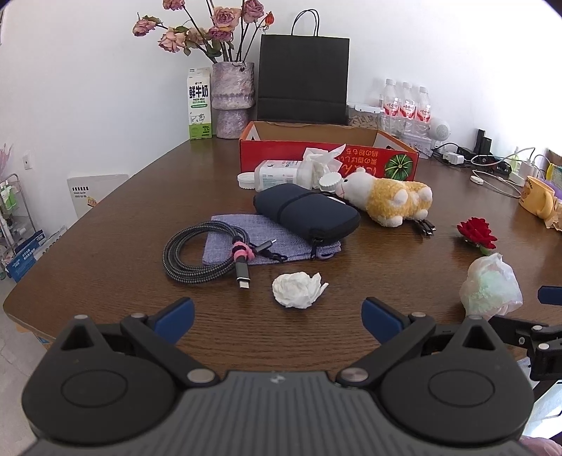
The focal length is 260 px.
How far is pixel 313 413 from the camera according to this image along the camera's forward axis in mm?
46

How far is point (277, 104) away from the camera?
68.9cm

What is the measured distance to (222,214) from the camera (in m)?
0.334

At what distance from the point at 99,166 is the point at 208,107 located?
625 mm

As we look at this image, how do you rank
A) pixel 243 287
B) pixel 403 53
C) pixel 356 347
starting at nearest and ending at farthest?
1. pixel 356 347
2. pixel 243 287
3. pixel 403 53

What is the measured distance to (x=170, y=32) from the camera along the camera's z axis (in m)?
0.485

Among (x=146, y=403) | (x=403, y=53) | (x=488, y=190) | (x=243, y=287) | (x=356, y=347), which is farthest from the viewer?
(x=403, y=53)

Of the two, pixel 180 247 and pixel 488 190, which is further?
pixel 488 190

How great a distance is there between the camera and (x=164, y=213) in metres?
0.348

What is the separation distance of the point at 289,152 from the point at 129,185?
0.314 meters

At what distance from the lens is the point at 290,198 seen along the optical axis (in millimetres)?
310

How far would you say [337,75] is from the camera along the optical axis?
0.623 meters

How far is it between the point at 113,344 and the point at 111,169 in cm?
114.5

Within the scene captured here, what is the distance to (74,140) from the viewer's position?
0.875 metres

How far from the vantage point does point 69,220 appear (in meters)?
1.116

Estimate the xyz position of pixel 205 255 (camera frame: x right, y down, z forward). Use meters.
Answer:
(-0.075, 0.020, 0.262)

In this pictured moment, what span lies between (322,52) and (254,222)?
1.922 ft

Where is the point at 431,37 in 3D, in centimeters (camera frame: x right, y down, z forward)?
(52.3, -67.9, 58.4)

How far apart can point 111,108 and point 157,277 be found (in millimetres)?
964

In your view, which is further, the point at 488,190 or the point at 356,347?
the point at 488,190

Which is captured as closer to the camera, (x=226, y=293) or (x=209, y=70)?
(x=226, y=293)

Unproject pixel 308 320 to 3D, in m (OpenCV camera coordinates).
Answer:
(0.024, 0.069, 0.203)

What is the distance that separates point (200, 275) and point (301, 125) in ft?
1.665
